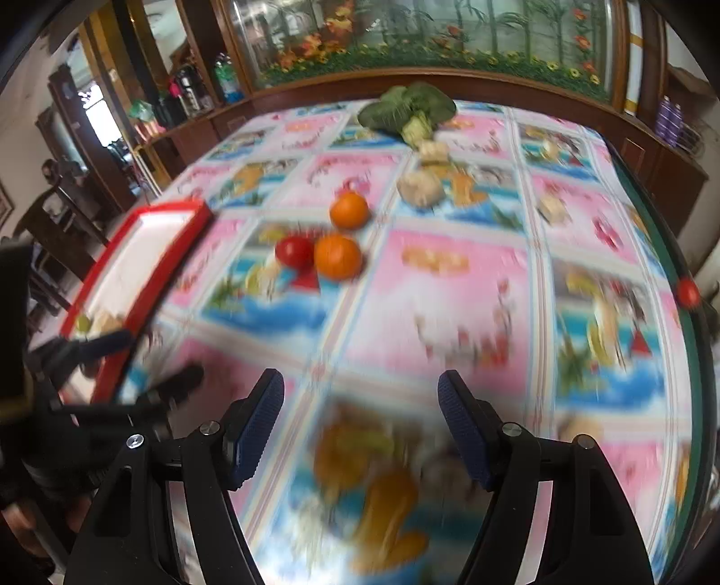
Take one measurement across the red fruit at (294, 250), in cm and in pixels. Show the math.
Real size ≈ 2.7 cm
Edges: (294, 235), (294, 269)
Apparent size = 269 − 235 = 34 px
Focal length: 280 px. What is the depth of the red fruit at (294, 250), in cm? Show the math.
Depth = focal length × real size ÷ apparent size = 280 × 2.7 ÷ 34 = 22.2 cm
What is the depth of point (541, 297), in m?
0.173
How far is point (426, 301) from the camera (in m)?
0.189
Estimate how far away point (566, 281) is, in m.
0.176
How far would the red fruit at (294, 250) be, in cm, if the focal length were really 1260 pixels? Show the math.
Depth = focal length × real size ÷ apparent size = 1260 × 2.7 ÷ 34 = 100.1 cm
